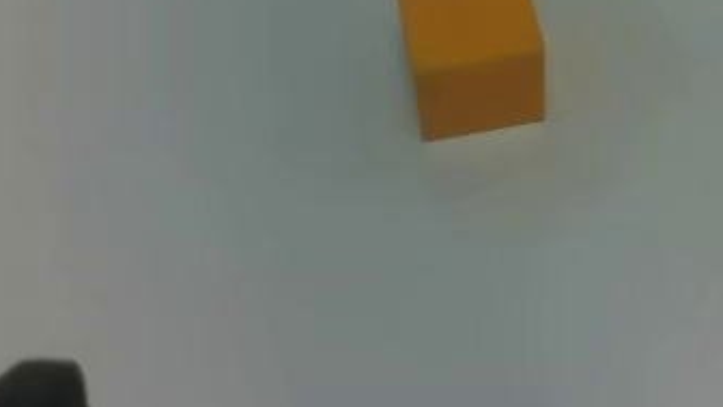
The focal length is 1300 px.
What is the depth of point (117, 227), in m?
0.391
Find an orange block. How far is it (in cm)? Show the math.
Position in the image: (474, 37)
Edge pixels: (410, 55), (539, 33)
Apparent size = sqrt((539 - 410)**2 + (55 - 33)**2) = 131 px
Actual size ~ 3.7 cm
Depth = focal length * actual size / apparent size = 1300 * 3.7 / 131 = 36.7 cm
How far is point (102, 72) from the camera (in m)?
0.424
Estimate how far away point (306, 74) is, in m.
0.418
